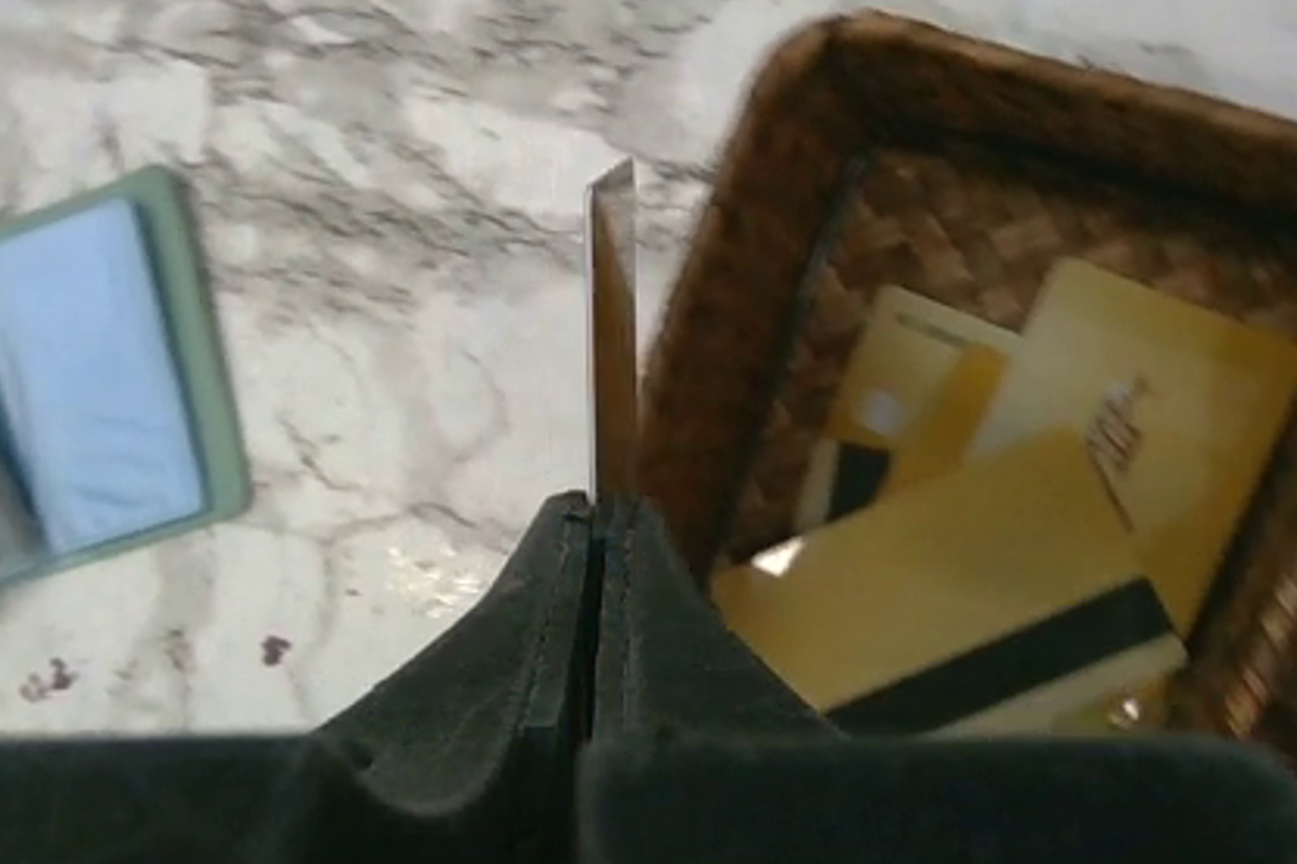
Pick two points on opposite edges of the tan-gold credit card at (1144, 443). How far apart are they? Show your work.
True size ≈ 5.4 cm
Endpoints: (1004, 379), (1250, 492)
Size in pixels = √((1250 − 1004)² + (492 − 379)²) = 271 px
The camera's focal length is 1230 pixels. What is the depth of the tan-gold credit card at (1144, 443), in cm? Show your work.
Depth = focal length × true size ÷ size in pixels = 1230 × 5.4 ÷ 271 = 24.5 cm
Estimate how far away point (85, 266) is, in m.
0.37
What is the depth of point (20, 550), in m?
0.36
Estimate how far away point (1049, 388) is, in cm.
26.2
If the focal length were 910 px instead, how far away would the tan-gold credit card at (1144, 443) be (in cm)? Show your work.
Depth = focal length × true size ÷ size in pixels = 910 × 5.4 ÷ 271 = 18.1 cm
